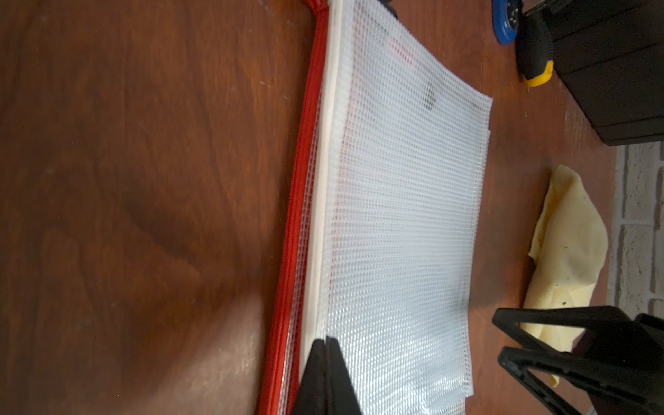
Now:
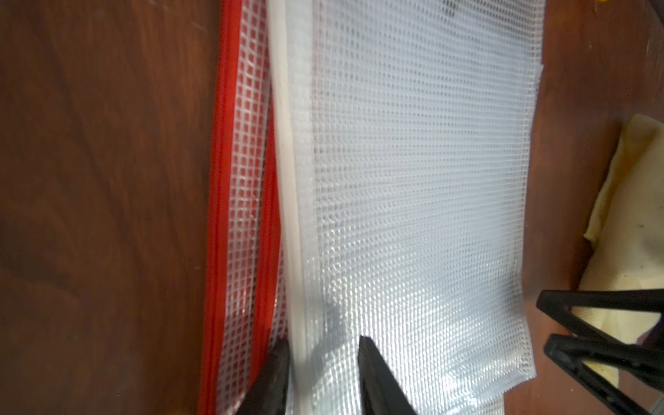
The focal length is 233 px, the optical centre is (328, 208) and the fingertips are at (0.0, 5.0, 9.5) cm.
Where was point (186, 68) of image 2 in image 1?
[277, 123]
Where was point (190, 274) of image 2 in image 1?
[266, 259]
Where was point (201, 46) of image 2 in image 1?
[286, 110]
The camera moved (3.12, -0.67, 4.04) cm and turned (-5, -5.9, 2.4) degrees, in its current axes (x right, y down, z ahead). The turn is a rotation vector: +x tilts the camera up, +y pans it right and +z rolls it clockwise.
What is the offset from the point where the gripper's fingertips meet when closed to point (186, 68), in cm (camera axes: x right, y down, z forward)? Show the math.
Match in image 1: (277, 123)
Lens distortion: small
Without the rotation = (277, 123) rotated by (5, 5.9, -2.4) degrees = (296, 103)
Disparity in x = 296 - 186 = 110 px
Pixels from centre = 296 - 328 = -32 px
Depth = (focal length · move right - pixels from centre · move ahead) / disparity = (233 · 3.12 - (-32) · 4.04) / 110 = (726.96 - (-129.28)) / 110 = 856.24 / 110 = 7.8 cm
Right of the camera ≈ -4.8 cm
Down from the camera ≈ -4.4 cm
From the fingertips = (right, down, depth) - fingertips = (-4.8, -4.4, 7.8) - (0.0, 5.0, 9.5) = (-4.8, -9.4, -1.7) cm
Is that point where the fingertips would close? no
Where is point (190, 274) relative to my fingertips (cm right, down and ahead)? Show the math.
Match in image 1: (266, 259)
Lens distortion: small
Without the rotation = (266, 259) rotated by (5, 5.9, -2.4) degrees = (294, 239)
Disparity in x = 294 - 190 = 104 px
Pixels from centre = 294 - 328 = -34 px
Depth = (focal length · move right - pixels from centre · move ahead) / disparity = (233 · 3.12 - (-34) · 4.04) / 104 = (726.96 - (-137.36)) / 104 = 864.32 / 104 = 8.3 cm
Right of the camera ≈ -5.0 cm
Down from the camera ≈ 2.2 cm
From the fingertips = (right, down, depth) - fingertips = (-5.0, 2.2, 8.3) - (0.0, 5.0, 9.5) = (-5.0, -2.8, -1.2) cm
Is that point where the fingertips would close? no
